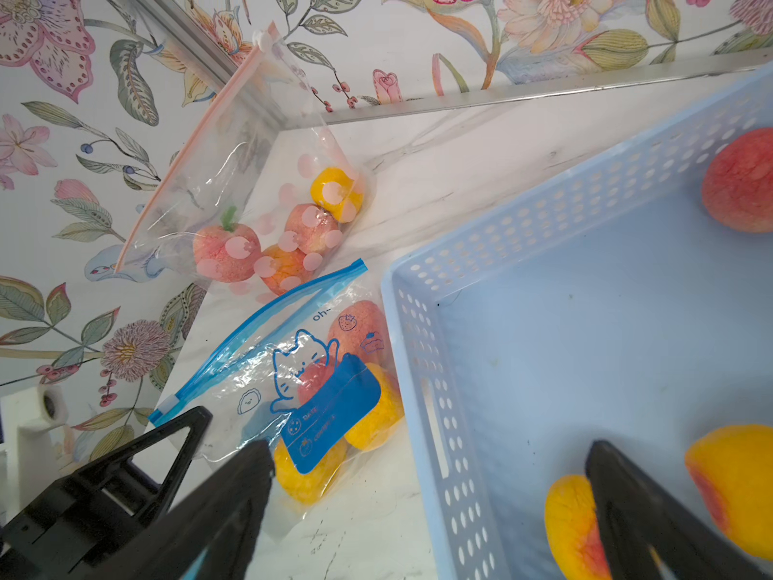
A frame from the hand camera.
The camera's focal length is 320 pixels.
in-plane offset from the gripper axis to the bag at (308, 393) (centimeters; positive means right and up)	[-10.9, -13.3]
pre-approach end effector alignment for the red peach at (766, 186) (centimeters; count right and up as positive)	[+22.6, +4.2]
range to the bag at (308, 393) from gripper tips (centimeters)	23.4
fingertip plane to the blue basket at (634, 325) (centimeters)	15.8
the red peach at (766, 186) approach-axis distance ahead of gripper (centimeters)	15.8
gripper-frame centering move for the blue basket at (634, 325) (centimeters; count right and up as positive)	[+16.7, -6.1]
